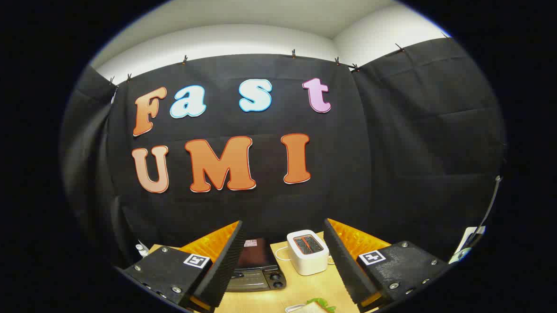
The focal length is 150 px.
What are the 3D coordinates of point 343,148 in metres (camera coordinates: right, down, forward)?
(0.403, -0.062, 0.898)

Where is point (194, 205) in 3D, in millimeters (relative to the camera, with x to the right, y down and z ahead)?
(-439, 289, 690)

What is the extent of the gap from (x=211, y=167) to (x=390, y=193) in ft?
3.50

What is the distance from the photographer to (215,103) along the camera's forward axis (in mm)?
742

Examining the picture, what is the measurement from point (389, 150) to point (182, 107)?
49.70 inches

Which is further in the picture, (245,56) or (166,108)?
(245,56)

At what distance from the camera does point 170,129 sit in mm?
677

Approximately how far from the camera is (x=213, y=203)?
71.2 cm

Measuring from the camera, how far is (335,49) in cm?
118.4

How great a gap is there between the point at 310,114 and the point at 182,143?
2.402ft

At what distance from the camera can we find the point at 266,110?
805 millimetres

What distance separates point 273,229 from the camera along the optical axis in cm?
77.2

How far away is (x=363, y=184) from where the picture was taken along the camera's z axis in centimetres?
91.4

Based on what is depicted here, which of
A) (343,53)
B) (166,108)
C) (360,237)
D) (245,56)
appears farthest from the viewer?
(343,53)

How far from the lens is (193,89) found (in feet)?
2.34

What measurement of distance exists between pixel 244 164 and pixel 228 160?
0.08m

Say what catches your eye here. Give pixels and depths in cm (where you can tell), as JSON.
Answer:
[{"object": "small tray", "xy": [292, 308]}, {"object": "oven", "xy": [255, 268], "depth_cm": 30.7}, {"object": "sandwich", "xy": [311, 310]}, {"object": "white toaster", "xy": [308, 251], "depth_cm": 42.8}]

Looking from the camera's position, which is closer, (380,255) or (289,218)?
(380,255)
